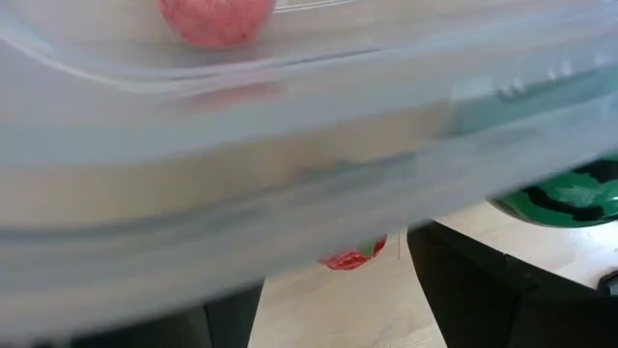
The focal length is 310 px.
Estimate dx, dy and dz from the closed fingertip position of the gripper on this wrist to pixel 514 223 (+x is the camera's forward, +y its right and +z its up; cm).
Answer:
(4.7, 9.3, -0.5)

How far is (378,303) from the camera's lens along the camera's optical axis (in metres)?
0.138

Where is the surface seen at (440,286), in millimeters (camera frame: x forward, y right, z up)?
(85, 35, -30)

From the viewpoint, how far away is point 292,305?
121 mm

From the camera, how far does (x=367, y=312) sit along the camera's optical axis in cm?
13.7

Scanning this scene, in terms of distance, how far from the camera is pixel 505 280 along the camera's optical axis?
0.202ft

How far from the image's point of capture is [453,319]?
0.079 meters

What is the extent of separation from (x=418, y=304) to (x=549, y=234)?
0.089m

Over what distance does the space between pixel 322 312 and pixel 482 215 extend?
8.7 cm

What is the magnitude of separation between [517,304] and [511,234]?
0.120m

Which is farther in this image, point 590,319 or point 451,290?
point 451,290

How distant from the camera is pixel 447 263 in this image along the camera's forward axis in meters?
0.081

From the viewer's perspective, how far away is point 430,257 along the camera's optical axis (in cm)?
8.9

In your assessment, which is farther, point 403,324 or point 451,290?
point 403,324

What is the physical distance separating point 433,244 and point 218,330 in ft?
0.196

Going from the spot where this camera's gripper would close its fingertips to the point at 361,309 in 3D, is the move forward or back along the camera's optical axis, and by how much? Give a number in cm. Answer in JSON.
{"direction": "forward", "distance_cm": 2.6}

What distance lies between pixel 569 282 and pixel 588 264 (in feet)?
0.619

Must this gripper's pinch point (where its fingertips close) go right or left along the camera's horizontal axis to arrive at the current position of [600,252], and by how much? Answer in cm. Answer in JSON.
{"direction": "right", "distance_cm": 17.5}

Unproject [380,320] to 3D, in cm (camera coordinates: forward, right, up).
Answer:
(14.2, 3.2, -6.5)

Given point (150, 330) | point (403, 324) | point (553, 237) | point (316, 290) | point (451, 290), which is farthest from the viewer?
point (553, 237)

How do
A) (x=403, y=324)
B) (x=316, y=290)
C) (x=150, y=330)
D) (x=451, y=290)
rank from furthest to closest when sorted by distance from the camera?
(x=403, y=324)
(x=316, y=290)
(x=451, y=290)
(x=150, y=330)

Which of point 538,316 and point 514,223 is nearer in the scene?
point 538,316

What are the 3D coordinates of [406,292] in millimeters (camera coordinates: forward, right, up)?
(143, 43, -53)

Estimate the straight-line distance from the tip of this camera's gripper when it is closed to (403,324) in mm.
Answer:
73

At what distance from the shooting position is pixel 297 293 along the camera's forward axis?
4.72 inches

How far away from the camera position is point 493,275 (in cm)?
6.5
